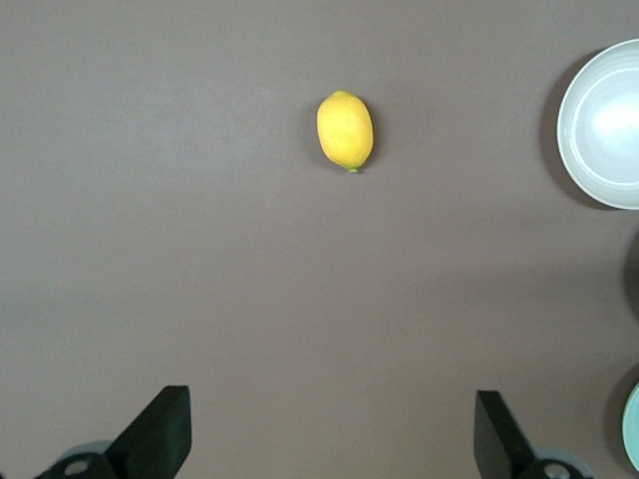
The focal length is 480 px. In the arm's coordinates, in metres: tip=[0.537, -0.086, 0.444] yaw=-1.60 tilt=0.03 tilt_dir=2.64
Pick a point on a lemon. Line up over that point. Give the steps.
Lemon: pixel (341, 120)
Spot straight below the gripper: (360, 242)
Gap right in the image ≈ -0.016 m
Gap up in the image ≈ 0.144 m
Image right, in the arm's axes = (cos(yaw), sin(yaw)) = (cos(-1.60), sin(-1.60)) = (-0.029, -1.000)
Image up, in the arm's axes = (-sin(yaw), cos(yaw)) = (1.000, -0.029)
Move = gap right × image right + gap up × image up = -0.016 × (-0.029, -1.000) + 0.144 × (1.000, -0.029) = (0.144, 0.012) m
New position = tip + move = (0.537, -0.086) + (0.144, 0.012) = (0.681, -0.074) m
Distance to move = √(0.144² + 0.012²) = 0.144 m
Lined up before moving (within 0.02 m)? 0.144 ≥ 0.02, so no
